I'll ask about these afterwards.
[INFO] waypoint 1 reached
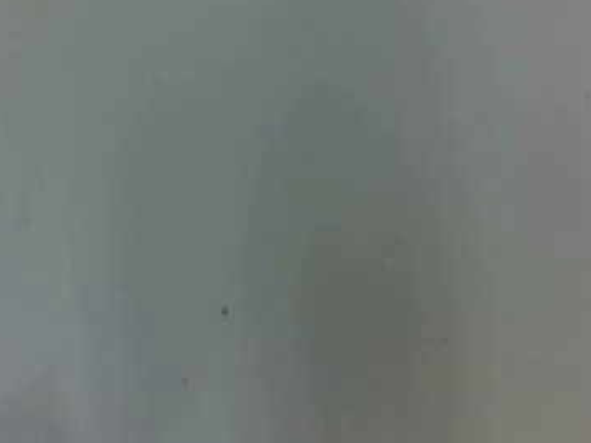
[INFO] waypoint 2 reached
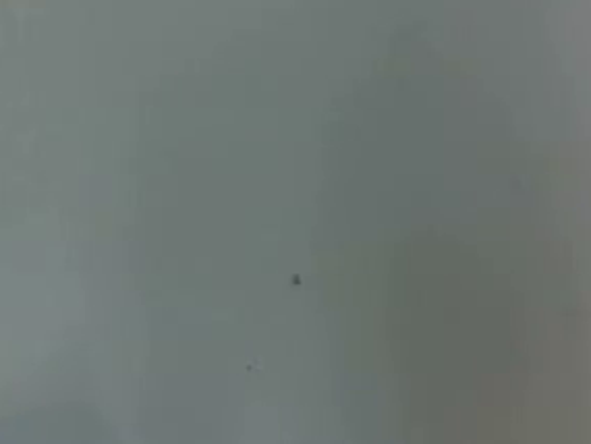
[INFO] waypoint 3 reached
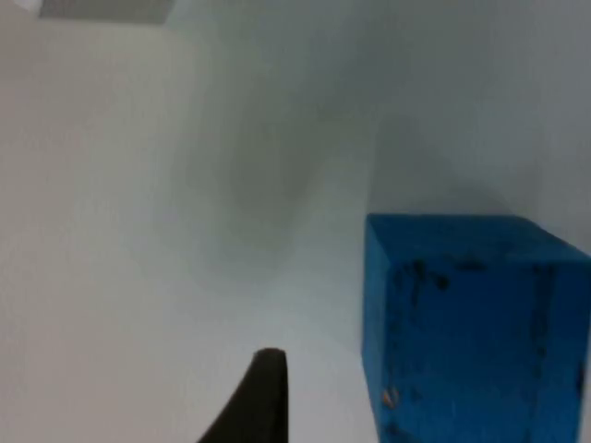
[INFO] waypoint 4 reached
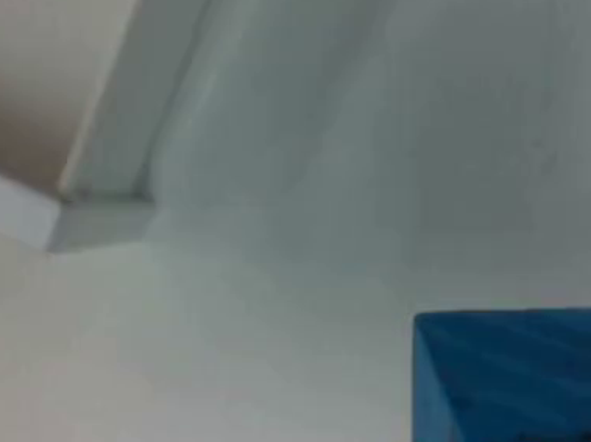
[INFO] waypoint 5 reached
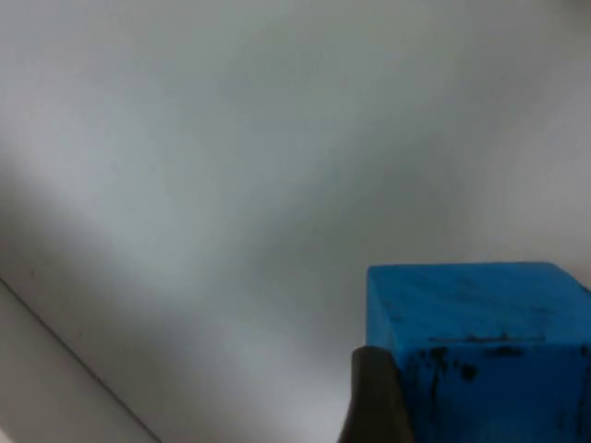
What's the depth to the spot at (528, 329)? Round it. About 12 centimeters.
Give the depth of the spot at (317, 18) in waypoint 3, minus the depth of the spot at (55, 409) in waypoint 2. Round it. -16 centimeters.
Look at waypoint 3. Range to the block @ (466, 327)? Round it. About 13 centimeters.
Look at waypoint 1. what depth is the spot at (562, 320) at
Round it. About 34 centimeters.
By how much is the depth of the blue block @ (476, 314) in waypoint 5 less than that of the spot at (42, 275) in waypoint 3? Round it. 6 centimeters.
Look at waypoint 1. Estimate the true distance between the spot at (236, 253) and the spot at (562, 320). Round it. About 11 centimeters.
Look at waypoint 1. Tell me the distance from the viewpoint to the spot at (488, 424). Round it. About 33 centimeters.
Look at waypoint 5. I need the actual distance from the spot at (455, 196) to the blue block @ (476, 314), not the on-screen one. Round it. About 7 centimeters.
